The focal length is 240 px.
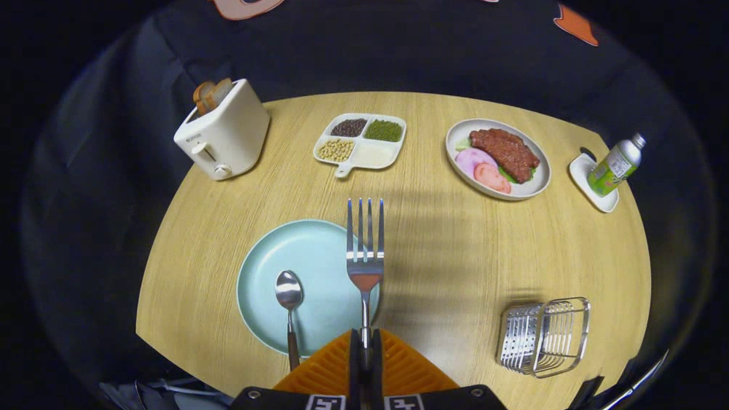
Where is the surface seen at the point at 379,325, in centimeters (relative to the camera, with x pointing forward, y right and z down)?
(27.4, 2.0, 17.9)

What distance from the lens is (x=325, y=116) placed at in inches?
21.93

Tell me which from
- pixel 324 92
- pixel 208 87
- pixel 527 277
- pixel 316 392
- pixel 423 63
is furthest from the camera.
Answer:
pixel 324 92

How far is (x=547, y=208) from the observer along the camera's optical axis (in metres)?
0.332

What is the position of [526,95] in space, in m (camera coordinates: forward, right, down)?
(0.492, 0.451, -0.384)

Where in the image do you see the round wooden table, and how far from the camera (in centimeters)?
(447,256), 31.6 centimeters

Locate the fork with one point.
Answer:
(364, 256)

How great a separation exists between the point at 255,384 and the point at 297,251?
0.847 feet

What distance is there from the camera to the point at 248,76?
2.219ft

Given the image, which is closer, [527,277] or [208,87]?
[527,277]

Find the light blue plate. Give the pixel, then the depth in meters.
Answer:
(313,245), 0.345 meters

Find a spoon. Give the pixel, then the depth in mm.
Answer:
(289, 296), 298 mm

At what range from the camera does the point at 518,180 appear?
35.6 cm

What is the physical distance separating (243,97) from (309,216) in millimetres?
340

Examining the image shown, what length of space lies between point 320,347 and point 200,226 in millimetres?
368

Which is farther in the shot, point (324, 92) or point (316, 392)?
point (324, 92)

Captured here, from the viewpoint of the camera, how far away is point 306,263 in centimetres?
33.1

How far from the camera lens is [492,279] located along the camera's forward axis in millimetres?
285

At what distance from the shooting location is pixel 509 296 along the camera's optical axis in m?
0.266

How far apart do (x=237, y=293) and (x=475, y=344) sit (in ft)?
1.135

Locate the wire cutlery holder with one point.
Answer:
[543, 335]

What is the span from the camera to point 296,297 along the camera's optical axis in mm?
298

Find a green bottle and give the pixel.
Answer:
[615, 166]
